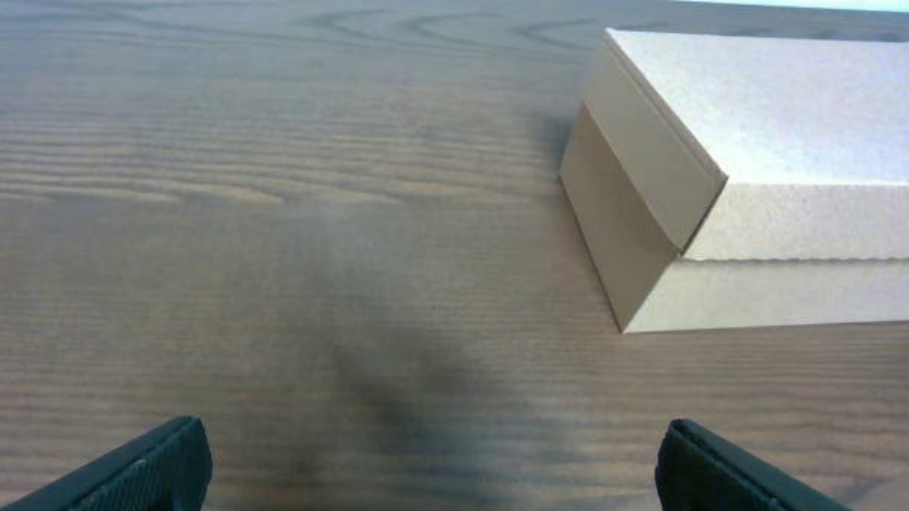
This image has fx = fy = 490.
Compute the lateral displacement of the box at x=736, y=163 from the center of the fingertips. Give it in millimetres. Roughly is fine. 116 mm right
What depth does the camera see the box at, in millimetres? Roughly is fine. approximately 183 mm
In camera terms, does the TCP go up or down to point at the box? up
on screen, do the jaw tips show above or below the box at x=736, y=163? below
